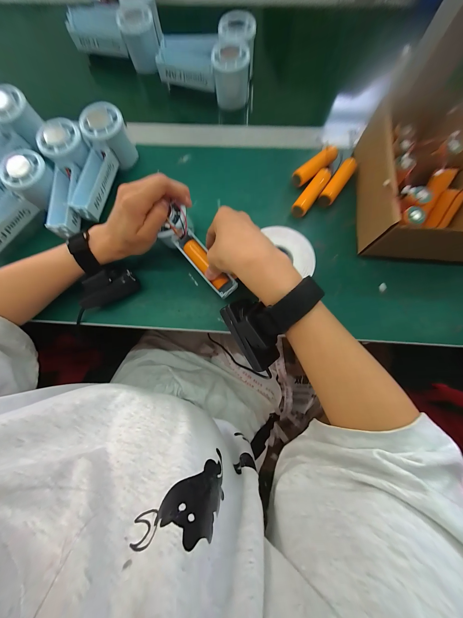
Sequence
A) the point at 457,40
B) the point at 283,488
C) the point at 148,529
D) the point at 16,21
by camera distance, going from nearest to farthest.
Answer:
the point at 148,529 → the point at 283,488 → the point at 457,40 → the point at 16,21

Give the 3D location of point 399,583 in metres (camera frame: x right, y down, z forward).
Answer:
(0.074, 0.121, 0.093)

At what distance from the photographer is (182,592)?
3.43 inches

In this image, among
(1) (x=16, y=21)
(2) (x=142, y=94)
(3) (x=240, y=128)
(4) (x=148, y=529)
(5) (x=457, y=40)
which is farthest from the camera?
(1) (x=16, y=21)

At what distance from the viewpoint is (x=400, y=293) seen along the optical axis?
0.935 ft

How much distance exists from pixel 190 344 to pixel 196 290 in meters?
0.20

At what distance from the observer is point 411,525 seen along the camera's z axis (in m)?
0.12

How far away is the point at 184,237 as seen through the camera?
0.897 ft

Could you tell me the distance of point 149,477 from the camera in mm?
141

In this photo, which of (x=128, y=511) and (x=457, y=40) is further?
(x=457, y=40)

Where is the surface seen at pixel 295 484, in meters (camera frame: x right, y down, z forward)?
(0.051, 0.141, 0.170)

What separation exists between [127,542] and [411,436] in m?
0.18

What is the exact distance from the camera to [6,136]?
0.31 meters

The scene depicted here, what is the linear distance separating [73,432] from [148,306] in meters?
0.17

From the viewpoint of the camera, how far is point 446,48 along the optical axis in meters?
0.22

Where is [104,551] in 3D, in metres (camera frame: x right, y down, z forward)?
(-0.063, 0.121, 0.106)

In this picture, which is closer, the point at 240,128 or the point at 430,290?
the point at 430,290

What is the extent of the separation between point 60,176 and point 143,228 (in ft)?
0.63

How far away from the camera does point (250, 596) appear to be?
0.314ft

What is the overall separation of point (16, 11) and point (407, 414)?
1.02m

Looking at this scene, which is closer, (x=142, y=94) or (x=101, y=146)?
(x=101, y=146)

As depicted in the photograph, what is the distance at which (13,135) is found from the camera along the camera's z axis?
311 millimetres
